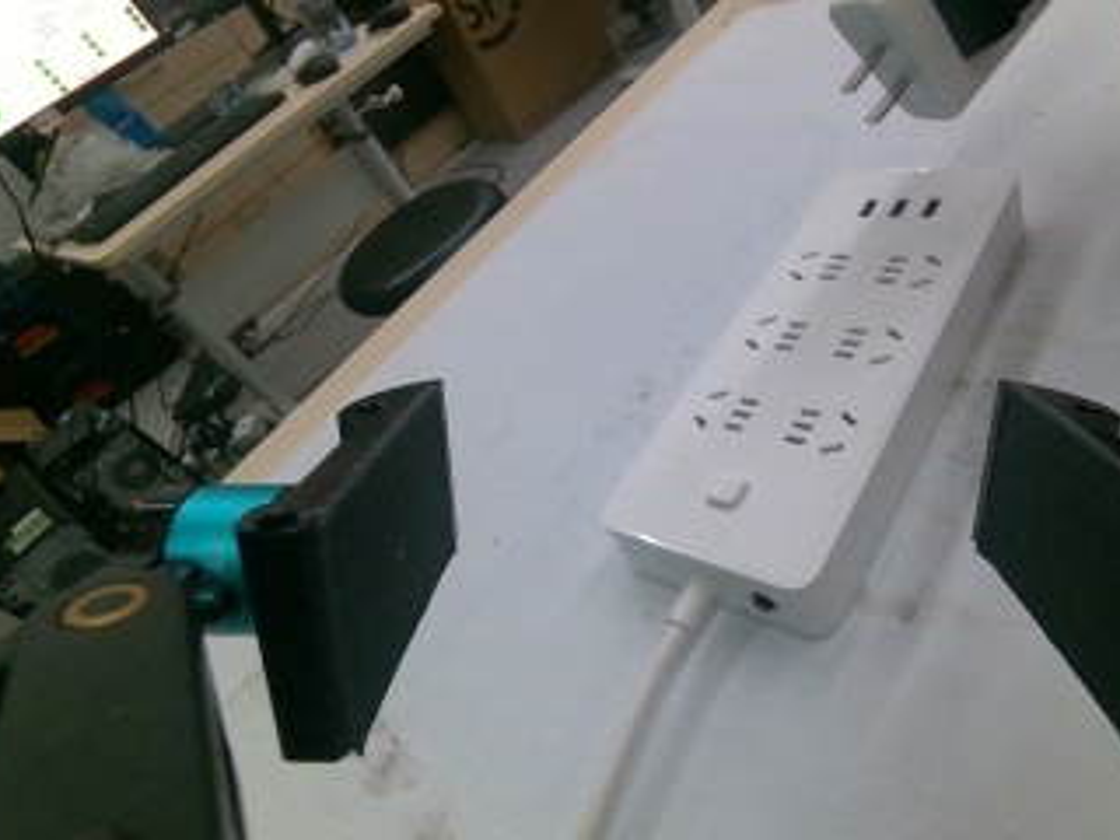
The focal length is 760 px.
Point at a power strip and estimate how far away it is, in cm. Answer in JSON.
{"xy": [834, 404], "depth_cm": 26.6}
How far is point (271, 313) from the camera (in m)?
2.384
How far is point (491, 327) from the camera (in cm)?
45.6
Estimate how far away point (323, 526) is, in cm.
7.1
